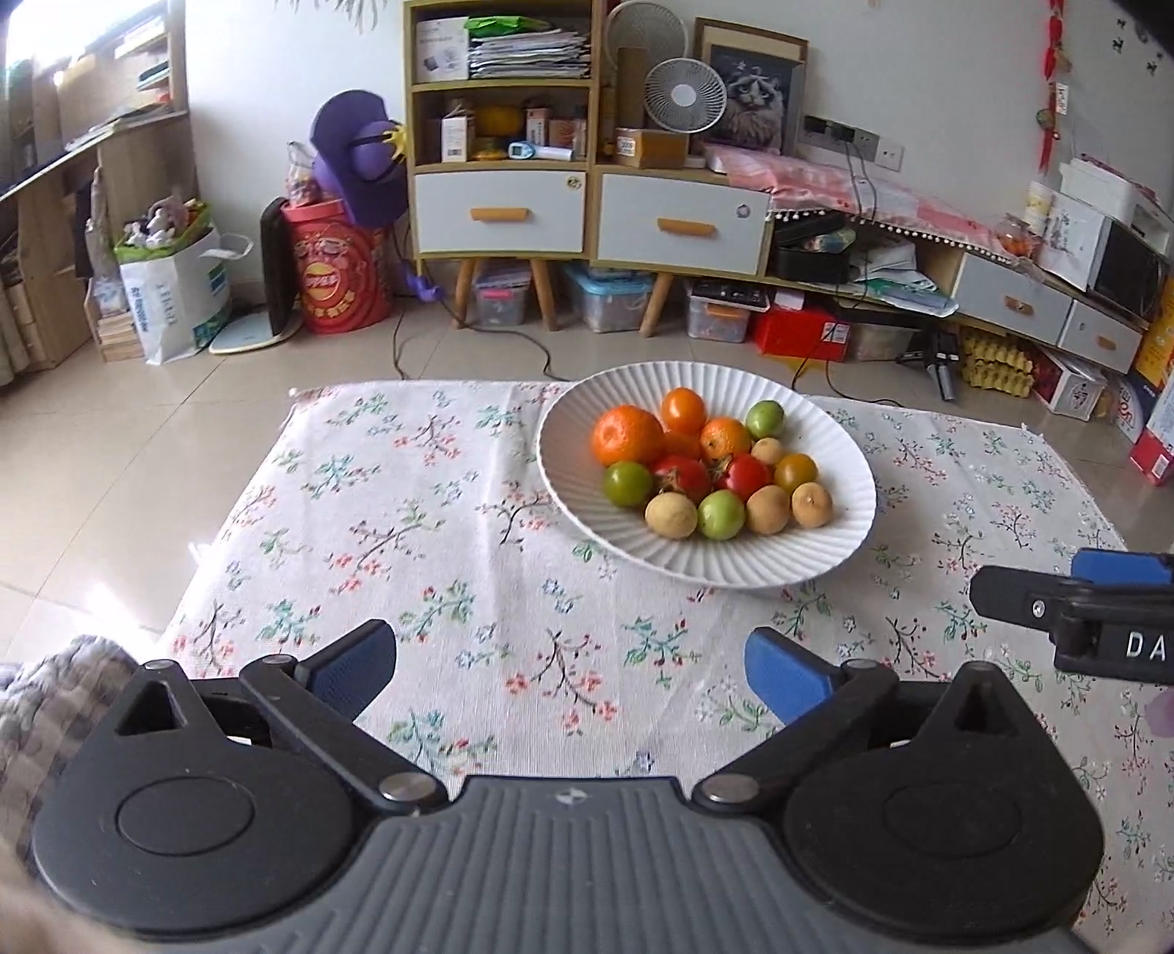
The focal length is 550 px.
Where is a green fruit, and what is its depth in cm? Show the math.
Location: (625, 481)
Edges: (604, 484), (653, 484)
Span in pixels = 653 - 604 = 49 px
Actual span ≈ 2.7 cm
Depth = focal length × actual span / span in pixels = 550 × 2.7 / 49 = 30.3 cm
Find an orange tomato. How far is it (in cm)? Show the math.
Location: (625, 432)
Edges: (592, 436), (663, 434)
Span in pixels = √((663 - 592)² + (436 - 434)²) = 71 px
Actual span ≈ 4.1 cm
Depth = focal length × actual span / span in pixels = 550 × 4.1 / 71 = 31.8 cm
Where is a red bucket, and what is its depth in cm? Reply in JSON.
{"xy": [340, 273], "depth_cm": 111.6}
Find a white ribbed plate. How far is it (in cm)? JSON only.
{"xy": [748, 561], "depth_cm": 26.9}
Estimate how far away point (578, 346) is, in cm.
117.3
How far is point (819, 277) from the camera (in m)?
1.05
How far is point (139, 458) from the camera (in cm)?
87.6
